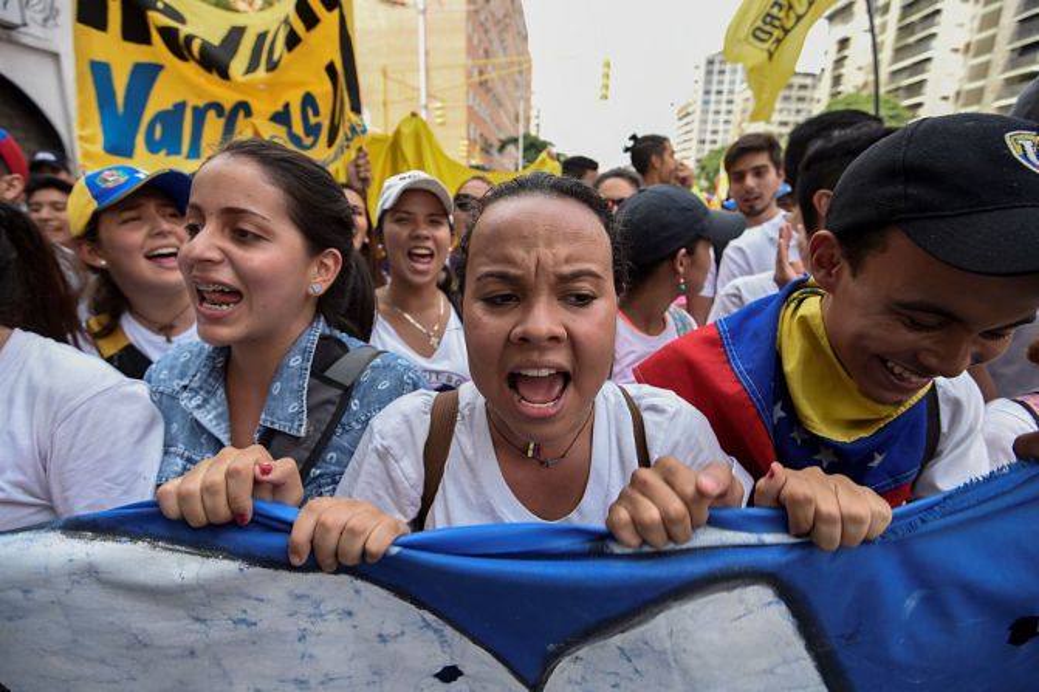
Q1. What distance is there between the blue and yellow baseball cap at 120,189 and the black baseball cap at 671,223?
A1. 1.064 m

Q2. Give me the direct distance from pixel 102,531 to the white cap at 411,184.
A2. 1.151 m

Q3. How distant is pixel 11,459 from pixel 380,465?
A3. 0.406 m

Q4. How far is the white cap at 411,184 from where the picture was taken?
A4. 1.697 m

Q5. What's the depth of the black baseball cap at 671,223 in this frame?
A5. 1.535 m

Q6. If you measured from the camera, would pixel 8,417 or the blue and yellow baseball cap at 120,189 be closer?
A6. pixel 8,417

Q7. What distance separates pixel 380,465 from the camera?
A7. 0.827 m

